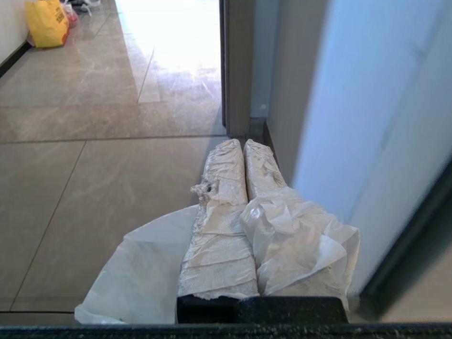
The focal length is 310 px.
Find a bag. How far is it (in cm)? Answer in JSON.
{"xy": [47, 20], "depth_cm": 174.9}
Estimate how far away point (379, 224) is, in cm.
49.2
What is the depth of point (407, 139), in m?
0.372
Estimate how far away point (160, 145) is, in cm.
116.9
